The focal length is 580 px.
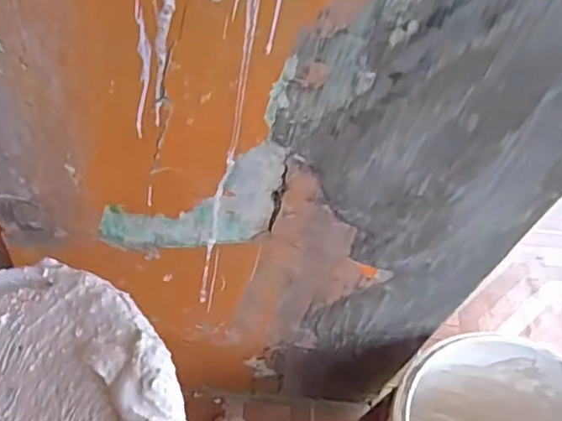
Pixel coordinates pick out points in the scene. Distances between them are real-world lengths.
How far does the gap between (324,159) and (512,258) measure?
55.7cm

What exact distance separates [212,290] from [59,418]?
8.28 inches

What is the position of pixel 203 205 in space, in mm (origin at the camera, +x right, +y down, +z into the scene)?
(-50, -2, 367)

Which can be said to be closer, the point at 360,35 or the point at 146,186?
the point at 360,35

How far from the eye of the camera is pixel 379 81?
0.990 feet

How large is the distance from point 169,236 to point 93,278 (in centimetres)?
12.1

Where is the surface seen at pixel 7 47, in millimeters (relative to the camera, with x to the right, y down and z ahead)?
(-127, -76, 263)

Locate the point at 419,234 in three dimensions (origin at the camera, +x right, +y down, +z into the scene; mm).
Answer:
(84, 18, 403)

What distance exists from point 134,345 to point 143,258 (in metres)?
0.169

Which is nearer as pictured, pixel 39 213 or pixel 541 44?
pixel 541 44

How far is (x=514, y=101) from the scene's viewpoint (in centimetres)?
32.1

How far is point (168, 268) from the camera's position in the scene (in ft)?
1.379

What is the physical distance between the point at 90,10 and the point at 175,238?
0.176 metres

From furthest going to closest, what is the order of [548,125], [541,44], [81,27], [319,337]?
[319,337] → [548,125] → [541,44] → [81,27]

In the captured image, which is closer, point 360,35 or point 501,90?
point 360,35

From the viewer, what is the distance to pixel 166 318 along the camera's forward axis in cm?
48.2

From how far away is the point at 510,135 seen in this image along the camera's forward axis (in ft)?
1.113

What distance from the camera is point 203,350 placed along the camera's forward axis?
0.538 meters

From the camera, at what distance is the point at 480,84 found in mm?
309

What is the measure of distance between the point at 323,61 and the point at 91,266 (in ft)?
0.731

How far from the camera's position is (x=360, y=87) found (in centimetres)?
30.3

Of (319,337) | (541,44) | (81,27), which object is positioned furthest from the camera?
(319,337)

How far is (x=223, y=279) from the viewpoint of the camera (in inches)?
17.10
